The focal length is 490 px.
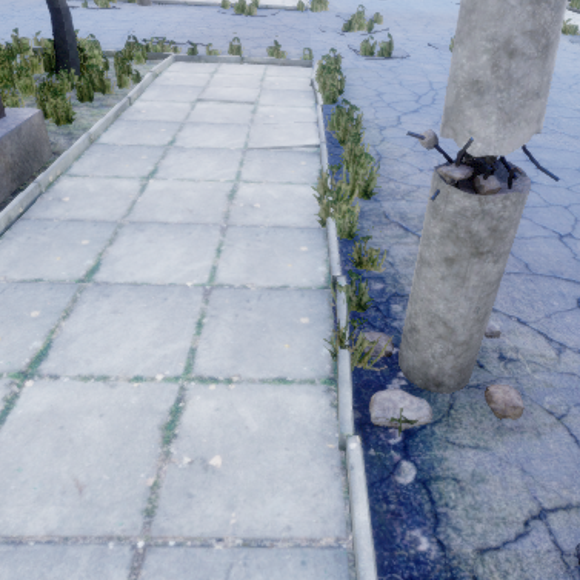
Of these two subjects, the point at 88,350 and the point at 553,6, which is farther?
the point at 88,350

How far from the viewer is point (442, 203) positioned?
2.54 metres

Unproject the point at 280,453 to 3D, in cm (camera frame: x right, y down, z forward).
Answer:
(-5, 90, 288)

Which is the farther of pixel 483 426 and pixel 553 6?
pixel 483 426

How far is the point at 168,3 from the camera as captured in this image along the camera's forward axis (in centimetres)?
1740

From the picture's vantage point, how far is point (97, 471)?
278 cm

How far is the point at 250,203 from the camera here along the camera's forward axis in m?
5.23

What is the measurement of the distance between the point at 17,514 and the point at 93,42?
379 inches

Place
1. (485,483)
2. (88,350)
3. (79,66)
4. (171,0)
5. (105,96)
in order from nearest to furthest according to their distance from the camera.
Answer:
(485,483) < (88,350) < (105,96) < (79,66) < (171,0)

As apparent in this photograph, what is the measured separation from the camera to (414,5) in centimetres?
2015

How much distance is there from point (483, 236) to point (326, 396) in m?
1.40

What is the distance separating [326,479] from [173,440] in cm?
90

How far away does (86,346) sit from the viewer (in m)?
3.51

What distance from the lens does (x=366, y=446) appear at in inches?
115

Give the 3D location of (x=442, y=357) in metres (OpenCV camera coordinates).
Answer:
(0.94, 0.40, 3.06)

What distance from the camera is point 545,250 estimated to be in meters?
4.63

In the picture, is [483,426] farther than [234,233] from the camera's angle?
No

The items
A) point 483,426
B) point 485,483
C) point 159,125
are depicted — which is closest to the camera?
point 485,483

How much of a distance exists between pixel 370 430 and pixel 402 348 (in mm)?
605

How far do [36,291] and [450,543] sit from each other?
11.1 feet

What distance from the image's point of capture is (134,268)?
4249mm

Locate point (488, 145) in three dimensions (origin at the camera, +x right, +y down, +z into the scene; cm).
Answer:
(97, -71, 231)

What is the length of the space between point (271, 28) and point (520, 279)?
12787 millimetres
